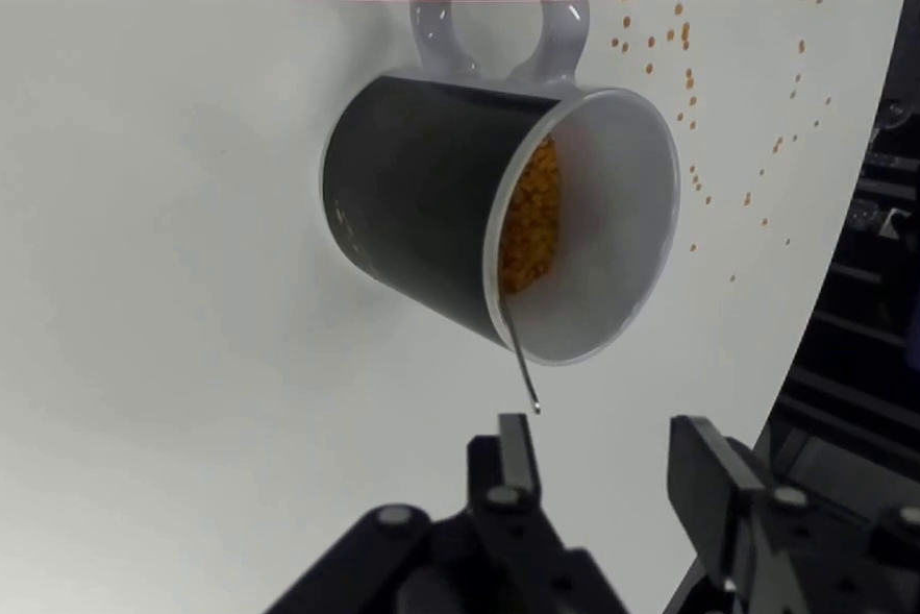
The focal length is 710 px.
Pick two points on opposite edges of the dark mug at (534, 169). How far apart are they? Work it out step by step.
Physical span ≈ 12.2 cm
Endpoints: (373, 81), (670, 243)
Span in pixels = sqrt((670 - 373)^2 + (243 - 81)^2) = 338 px
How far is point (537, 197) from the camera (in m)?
0.276
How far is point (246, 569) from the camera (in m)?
0.316
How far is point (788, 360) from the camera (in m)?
0.606
